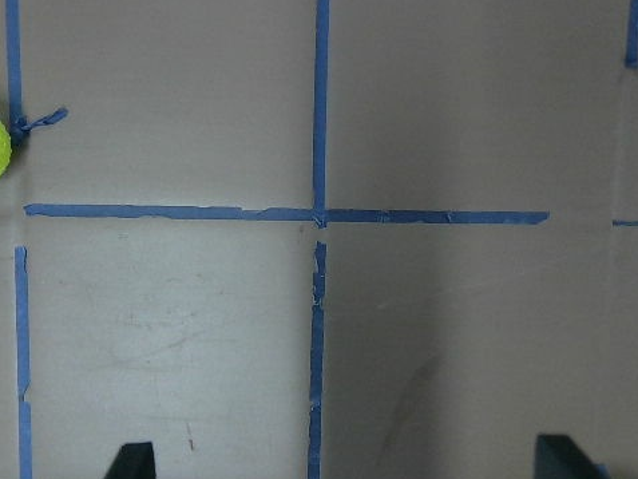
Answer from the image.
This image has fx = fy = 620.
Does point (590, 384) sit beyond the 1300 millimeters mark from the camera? No
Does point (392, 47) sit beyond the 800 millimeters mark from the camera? No
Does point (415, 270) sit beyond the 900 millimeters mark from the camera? No
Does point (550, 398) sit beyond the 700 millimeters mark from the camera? No
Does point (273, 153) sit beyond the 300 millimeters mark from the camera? Yes
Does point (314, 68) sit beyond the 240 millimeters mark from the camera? Yes
